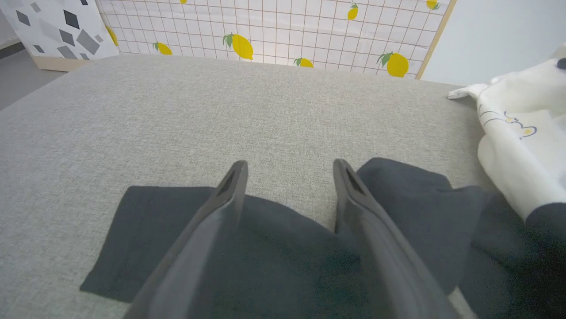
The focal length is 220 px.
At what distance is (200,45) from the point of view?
838 millimetres

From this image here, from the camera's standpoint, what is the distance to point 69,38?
892 millimetres

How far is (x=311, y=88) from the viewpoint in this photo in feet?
0.964

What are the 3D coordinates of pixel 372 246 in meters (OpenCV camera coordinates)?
(0.029, 0.030, 0.068)

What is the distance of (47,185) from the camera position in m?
0.169

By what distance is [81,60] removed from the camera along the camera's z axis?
95.5 cm

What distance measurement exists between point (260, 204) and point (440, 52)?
42.03 inches

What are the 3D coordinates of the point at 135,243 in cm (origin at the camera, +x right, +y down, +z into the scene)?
(-9.4, 6.0, 13.9)

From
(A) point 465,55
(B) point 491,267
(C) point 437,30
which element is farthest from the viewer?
(A) point 465,55

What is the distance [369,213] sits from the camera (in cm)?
7.8

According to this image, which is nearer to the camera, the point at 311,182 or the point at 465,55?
the point at 311,182

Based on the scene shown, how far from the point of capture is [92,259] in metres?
0.130

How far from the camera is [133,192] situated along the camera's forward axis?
166mm

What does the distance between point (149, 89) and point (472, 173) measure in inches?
14.44

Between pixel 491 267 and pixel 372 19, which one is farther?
pixel 372 19

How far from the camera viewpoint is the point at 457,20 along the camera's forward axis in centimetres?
78.1

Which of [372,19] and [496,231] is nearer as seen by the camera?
[496,231]

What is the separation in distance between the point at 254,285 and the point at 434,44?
0.886m

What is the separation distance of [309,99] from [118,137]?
21.1cm

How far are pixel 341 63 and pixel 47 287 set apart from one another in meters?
0.865

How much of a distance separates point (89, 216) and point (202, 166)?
8.5 cm

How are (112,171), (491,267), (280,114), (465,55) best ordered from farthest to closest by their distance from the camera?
(465,55) → (280,114) → (112,171) → (491,267)

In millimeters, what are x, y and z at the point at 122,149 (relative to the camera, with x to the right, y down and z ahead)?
(-147, -2, 200)
